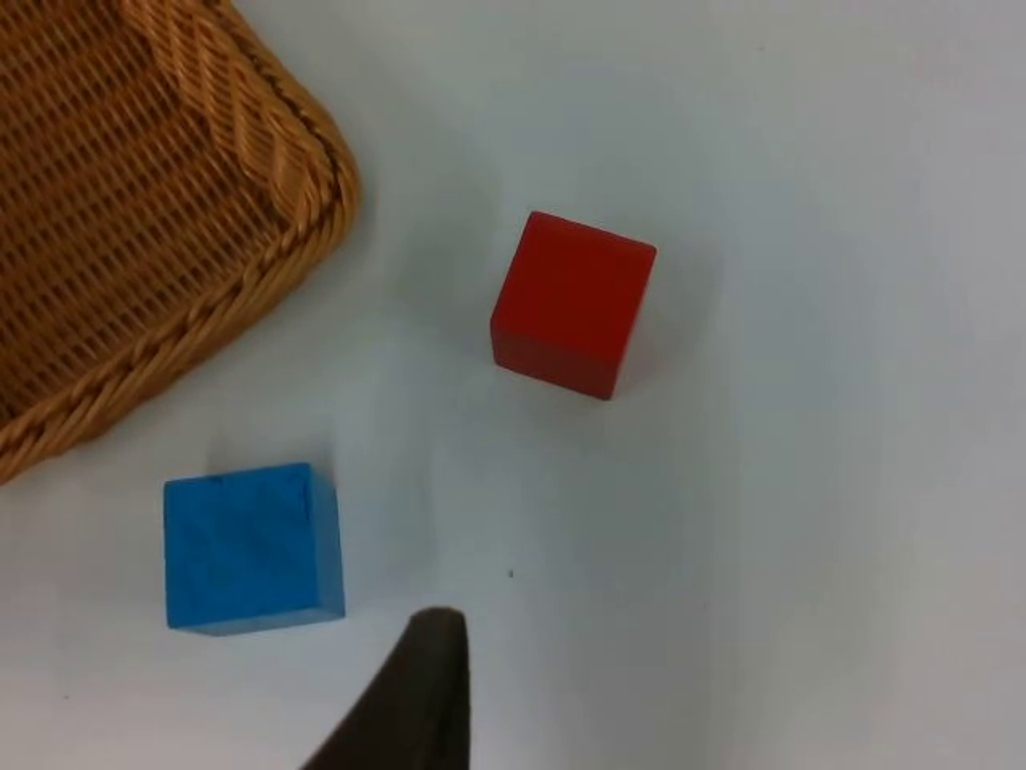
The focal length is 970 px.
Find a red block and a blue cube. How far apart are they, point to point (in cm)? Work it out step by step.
Red block: pixel (574, 284), depth ≈ 35.5 cm
Blue cube: pixel (250, 536), depth ≈ 32.8 cm
Gap in the image plane ≈ 14.1 cm
Depth gap = 35.5 - 32.8 = 2.7 cm
Distance = √(gap in the image plane² + depth gap²) = √(14.1² + 2.7²) = 14.4 cm
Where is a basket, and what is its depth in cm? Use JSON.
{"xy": [180, 183], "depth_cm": 40.8}
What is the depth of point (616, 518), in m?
0.379
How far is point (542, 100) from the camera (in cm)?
43.4
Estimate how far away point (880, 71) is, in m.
0.437
